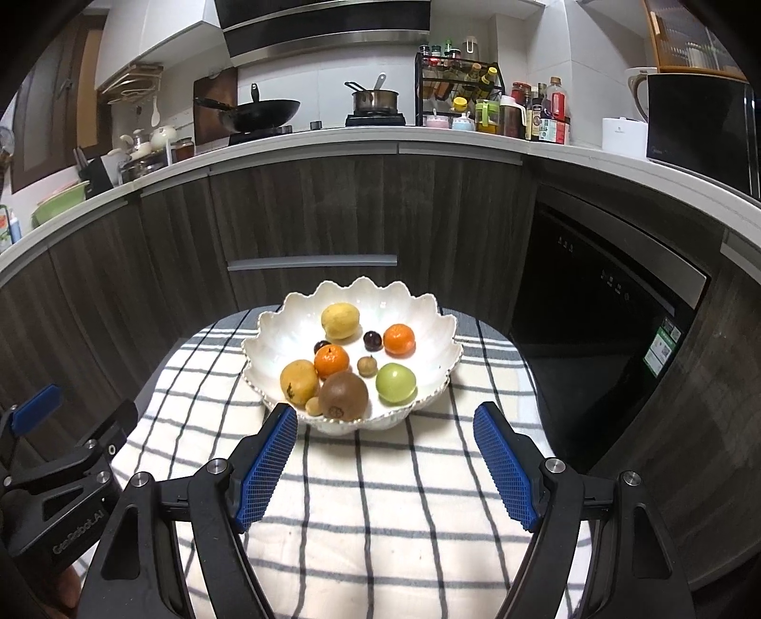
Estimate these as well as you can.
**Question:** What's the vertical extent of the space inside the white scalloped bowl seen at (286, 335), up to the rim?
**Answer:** 6 cm

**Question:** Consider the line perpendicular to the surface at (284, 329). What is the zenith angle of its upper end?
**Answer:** 54°

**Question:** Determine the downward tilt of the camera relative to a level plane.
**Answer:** 32°

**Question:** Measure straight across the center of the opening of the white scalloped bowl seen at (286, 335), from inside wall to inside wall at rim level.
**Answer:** 27 cm

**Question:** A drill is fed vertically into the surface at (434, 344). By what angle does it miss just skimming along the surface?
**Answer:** 34°

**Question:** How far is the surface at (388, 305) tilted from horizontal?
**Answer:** 50°

